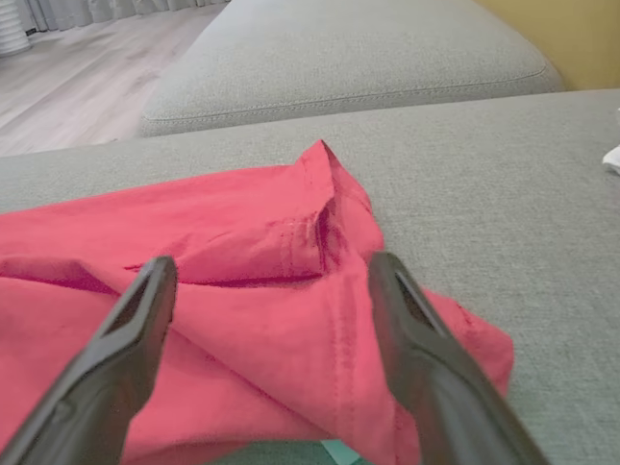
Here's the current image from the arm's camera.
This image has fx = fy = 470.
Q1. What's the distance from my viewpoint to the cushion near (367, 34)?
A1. roughly 0.65 m

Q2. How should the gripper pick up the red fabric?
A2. Pinch a raised fold gently and lift it slowly so the cloth doesn't snag.

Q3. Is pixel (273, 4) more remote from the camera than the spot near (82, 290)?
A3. yep

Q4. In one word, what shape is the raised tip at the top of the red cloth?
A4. Pointed

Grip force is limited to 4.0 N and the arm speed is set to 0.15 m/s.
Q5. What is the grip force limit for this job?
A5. The grip force limit is 4.0 N.

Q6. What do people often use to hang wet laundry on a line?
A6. Clothespins

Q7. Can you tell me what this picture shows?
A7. Two dark gripper fingers reach over a crumpled red cloth lying on a grey upholstered surface.

